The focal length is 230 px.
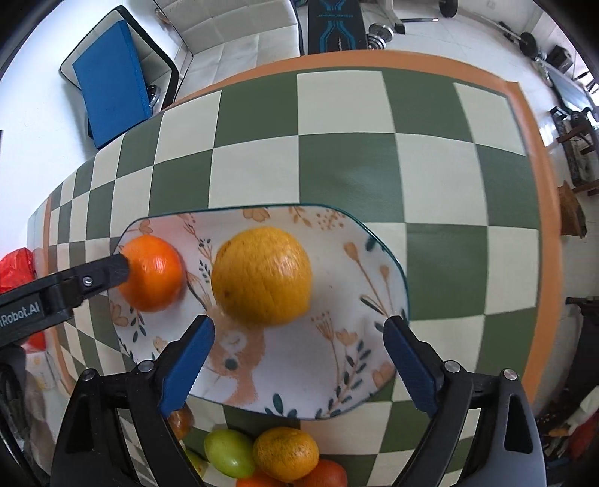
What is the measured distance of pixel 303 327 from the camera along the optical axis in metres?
0.165

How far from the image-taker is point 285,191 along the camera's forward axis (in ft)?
0.573

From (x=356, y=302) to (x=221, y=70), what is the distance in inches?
30.14

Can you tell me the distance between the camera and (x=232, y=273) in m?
0.112

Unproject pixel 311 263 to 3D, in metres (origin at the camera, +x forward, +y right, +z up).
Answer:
(0.162, 0.010, -0.007)

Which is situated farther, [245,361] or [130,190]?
[130,190]

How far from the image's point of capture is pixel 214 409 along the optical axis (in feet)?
0.624

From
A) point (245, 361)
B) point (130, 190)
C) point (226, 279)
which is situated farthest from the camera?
point (130, 190)

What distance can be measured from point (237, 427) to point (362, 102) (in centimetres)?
33.5

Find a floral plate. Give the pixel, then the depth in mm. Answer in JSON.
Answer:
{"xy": [337, 262], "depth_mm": 157}

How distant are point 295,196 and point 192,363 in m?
0.135

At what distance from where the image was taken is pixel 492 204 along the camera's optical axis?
14.2 cm

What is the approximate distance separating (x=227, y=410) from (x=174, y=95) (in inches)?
36.84

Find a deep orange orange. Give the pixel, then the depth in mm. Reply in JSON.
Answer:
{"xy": [153, 278], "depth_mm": 143}

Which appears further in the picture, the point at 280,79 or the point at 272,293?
the point at 280,79

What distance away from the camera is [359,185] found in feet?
0.539

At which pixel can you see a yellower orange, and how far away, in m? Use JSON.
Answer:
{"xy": [262, 275], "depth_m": 0.113}

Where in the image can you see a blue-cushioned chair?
(108, 82)

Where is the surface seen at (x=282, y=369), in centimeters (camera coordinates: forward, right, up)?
(16.6, -1.2, -9.0)

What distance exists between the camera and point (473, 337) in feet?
0.476

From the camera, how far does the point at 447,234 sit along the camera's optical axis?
0.151 metres
